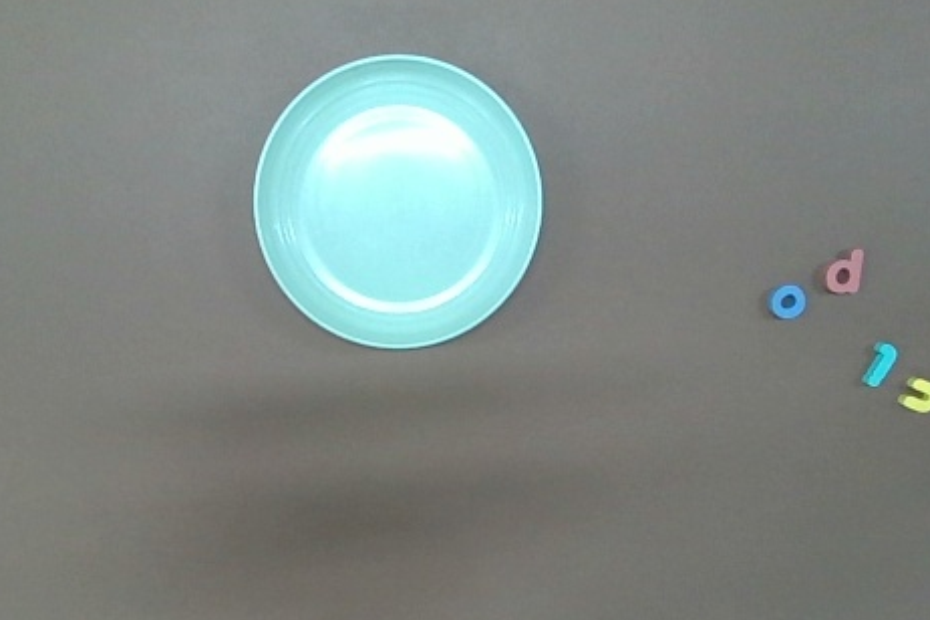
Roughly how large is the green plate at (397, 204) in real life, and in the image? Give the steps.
Real span: about 20.0 cm
Opposite edges: (398, 55), (398, 349)
Apparent span = 349 - 55 = 294 px
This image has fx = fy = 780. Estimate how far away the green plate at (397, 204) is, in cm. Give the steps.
Distance from the camera = focal length * real span / apparent span = 780 * 20.0 / 294 = 53.1 cm
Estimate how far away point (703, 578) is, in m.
0.62
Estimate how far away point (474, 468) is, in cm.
59.9
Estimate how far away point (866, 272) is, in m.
0.57
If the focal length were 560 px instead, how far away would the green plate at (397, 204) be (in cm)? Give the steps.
Distance from the camera = focal length * real span / apparent span = 560 * 20.0 / 294 = 38.1 cm
